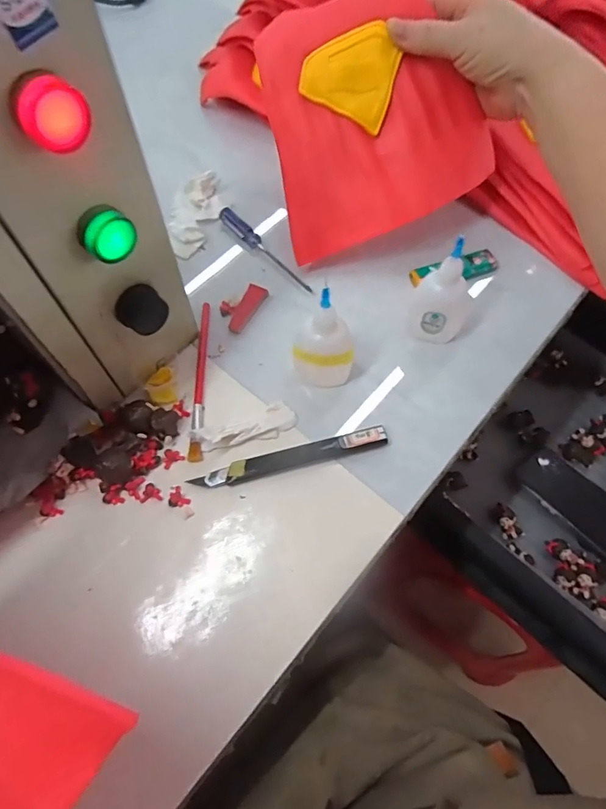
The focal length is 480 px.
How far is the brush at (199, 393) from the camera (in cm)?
38.4
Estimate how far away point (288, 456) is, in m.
0.34
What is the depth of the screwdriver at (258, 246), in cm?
43.8
